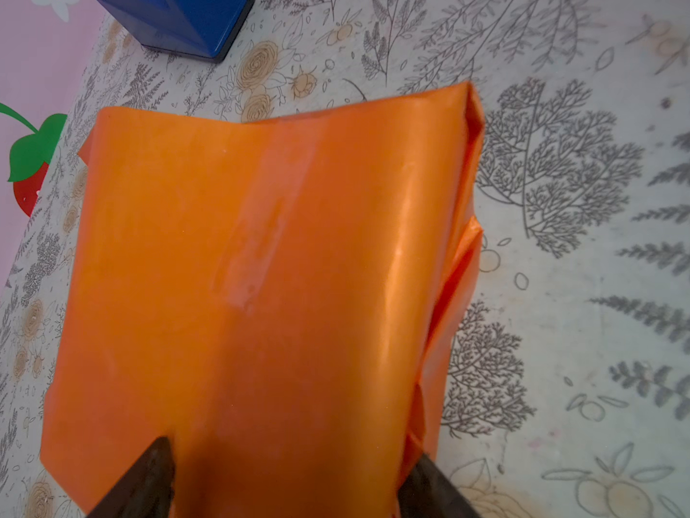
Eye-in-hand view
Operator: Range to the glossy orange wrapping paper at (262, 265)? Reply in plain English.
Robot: It's 9.1 cm away.
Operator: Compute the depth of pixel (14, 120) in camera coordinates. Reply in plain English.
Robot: Looks like 35.9 cm.
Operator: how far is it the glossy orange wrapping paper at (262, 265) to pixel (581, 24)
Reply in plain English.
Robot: I'd say 17.1 cm.
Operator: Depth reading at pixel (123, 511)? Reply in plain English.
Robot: 5.8 cm from the camera.
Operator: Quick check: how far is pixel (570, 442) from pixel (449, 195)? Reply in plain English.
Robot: Around 9.7 cm, point to point.
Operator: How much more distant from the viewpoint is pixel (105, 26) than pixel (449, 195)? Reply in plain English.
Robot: 32.0 cm more distance.
